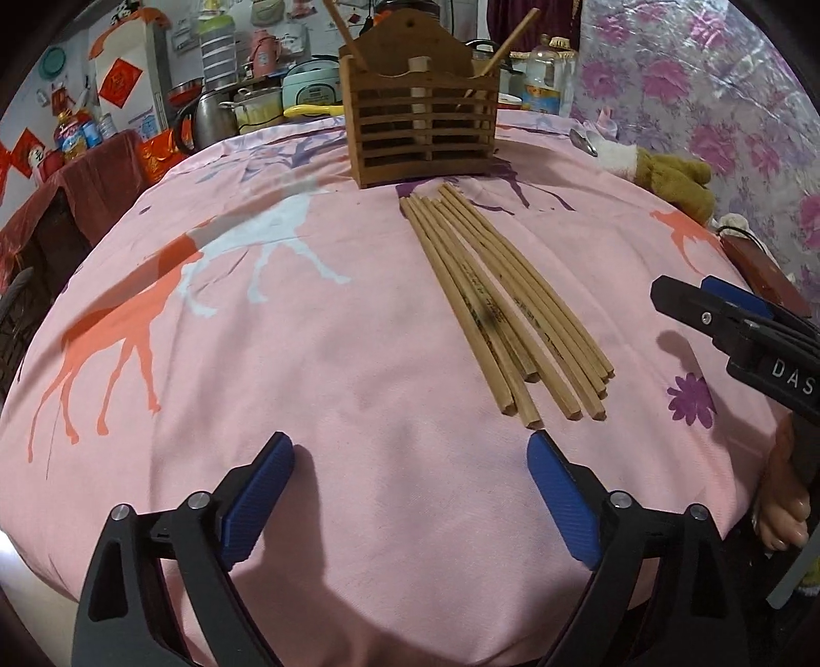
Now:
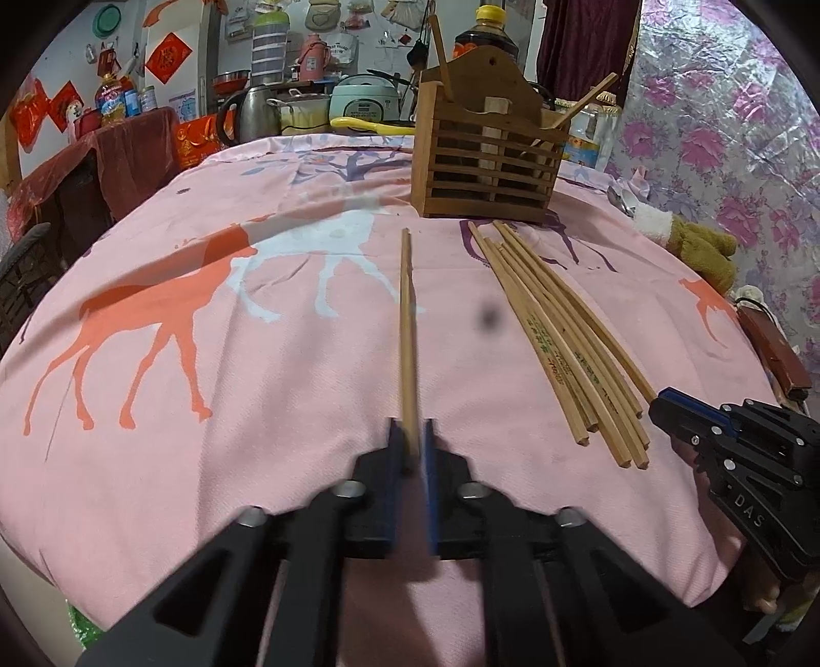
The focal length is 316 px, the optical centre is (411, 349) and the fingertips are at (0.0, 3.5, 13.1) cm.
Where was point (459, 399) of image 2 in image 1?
[377, 362]
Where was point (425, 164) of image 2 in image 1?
[353, 137]
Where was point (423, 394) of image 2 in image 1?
[342, 362]
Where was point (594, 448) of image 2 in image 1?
[532, 400]
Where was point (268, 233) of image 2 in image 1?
[213, 235]
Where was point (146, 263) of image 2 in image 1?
[111, 287]
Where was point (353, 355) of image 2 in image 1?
[278, 334]
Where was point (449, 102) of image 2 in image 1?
[363, 72]
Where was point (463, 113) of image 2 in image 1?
[379, 79]
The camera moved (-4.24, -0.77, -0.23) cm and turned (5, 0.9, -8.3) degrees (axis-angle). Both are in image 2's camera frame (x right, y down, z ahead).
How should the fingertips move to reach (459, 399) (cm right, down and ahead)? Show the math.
Same point in image 1: (377, 362)
Lens distortion: small
With the camera's turn undone = (377, 362) rotated by (-5, -0.9, 8.3) degrees = (368, 384)
Disparity in x = 368 - 459 = -91 px
Pixels from centre = 368 - 411 = -43 px
Depth = (focal length × move right - pixels from centre × move ahead) / disparity = (316 × (-4.24) - (-43) × (-0.23)) / (-91) = (-1339.84 - 9.89) / (-91) = -1349.73 / (-91) = 14.8 cm
Right of the camera = (x - centre x) × depth / focal length = (459 - 411) × 14.8 / 316 = 2.2 cm
Down from the camera = (y - centre y) × depth / focal length = (399 - 349) × 14.8 / 316 = 2.3 cm
From the fingertips = (right, down, depth) - fingertips = (2.2, 2.3, 14.8) - (0.0, 3.5, 13.1) = (2.2, -1.2, 1.7) cm
Between the fingers? no
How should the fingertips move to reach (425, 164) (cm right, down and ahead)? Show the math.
Same point in image 1: (353, 137)
Lens distortion: too large to triangulate
Estimated depth ≈ 25.5 cm
Right of the camera ≈ 1.3 cm
Down from the camera ≈ -16.9 cm
From the fingertips = (right, down, depth) - fingertips = (1.3, -16.9, 25.5) - (0.0, 3.5, 13.1) = (1.3, -20.4, 12.4) cm
Between the fingers? no
